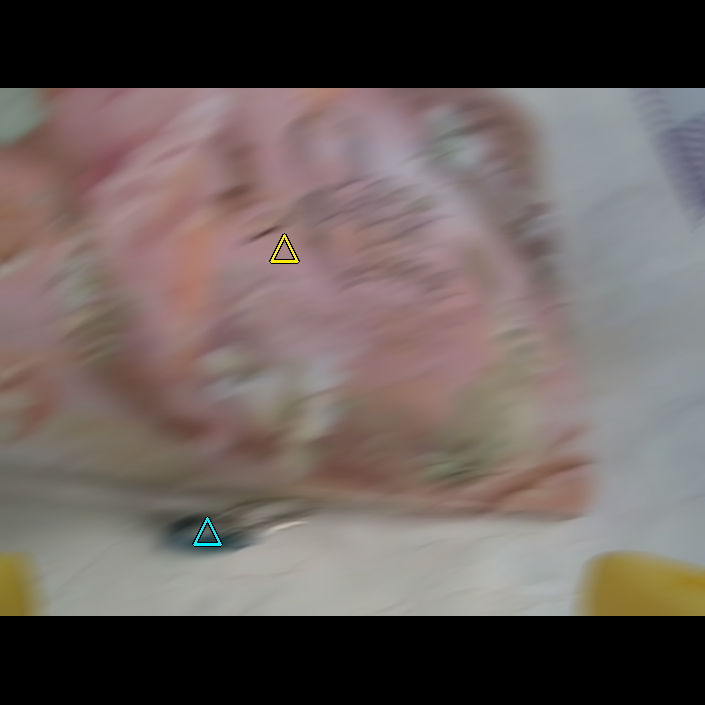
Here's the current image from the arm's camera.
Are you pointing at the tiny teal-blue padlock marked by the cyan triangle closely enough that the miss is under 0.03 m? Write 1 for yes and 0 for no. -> 0
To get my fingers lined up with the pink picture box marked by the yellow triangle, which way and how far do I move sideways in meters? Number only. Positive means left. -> 0.006
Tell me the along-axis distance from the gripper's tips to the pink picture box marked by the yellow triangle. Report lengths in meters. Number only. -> 0.081
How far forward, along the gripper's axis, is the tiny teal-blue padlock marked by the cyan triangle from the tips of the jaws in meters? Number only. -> 0.082
